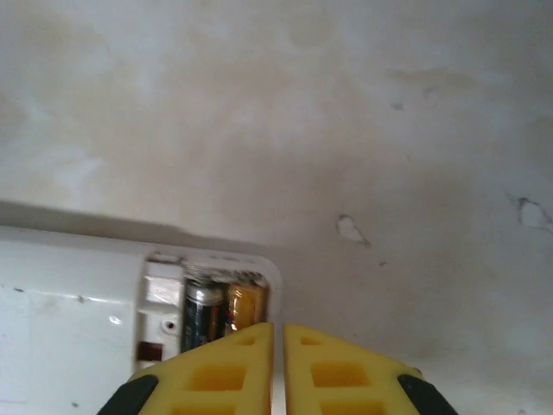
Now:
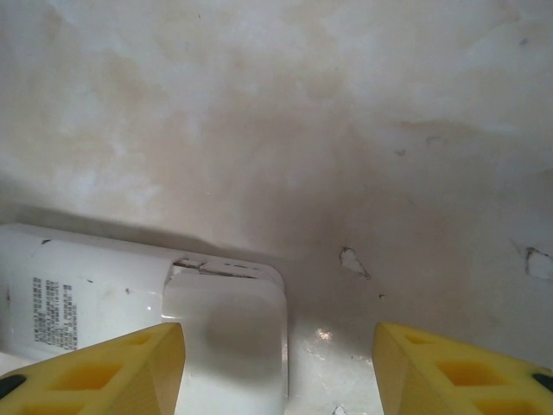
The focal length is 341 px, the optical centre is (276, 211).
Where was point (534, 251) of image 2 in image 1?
[526, 201]
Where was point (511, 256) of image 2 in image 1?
[506, 208]
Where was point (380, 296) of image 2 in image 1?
[381, 263]
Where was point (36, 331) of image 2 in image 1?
out of view
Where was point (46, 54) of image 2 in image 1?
out of view
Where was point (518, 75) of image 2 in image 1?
[511, 21]
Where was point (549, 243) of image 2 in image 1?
[538, 191]
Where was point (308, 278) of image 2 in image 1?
[301, 254]
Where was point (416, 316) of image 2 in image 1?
[419, 280]
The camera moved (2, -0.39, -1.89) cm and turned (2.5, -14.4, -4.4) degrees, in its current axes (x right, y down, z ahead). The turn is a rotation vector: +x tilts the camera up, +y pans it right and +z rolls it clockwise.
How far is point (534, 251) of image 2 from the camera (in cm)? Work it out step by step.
Match in image 1: (526, 201)
Lens distortion: small
With the camera's turn undone = (526, 201) rotated by (-2.5, 14.4, 4.4) degrees = (692, 244)
Disparity in x = 692 - 534 = 158 px
Pixels from centre = 692 - 276 = 416 px
Depth = (focal length * move right - pixels from centre * move ahead) / disparity = (341 * 2 - 416 * (-1.89)) / 158 = (682 - (-786.24)) / 158 = 1468.24 / 158 = 9.3 cm
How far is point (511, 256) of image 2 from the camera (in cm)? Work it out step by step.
Match in image 1: (506, 208)
Lens distortion: small
With the camera's turn undone = (506, 208) rotated by (-2.5, 14.4, 4.4) degrees = (659, 250)
Disparity in x = 659 - 511 = 148 px
Pixels from centre = 659 - 276 = 383 px
Depth = (focal length * move right - pixels from centre * move ahead) / disparity = (341 * 2 - 383 * (-1.89)) / 148 = (682 - (-723.87)) / 148 = 1405.87 / 148 = 9.5 cm
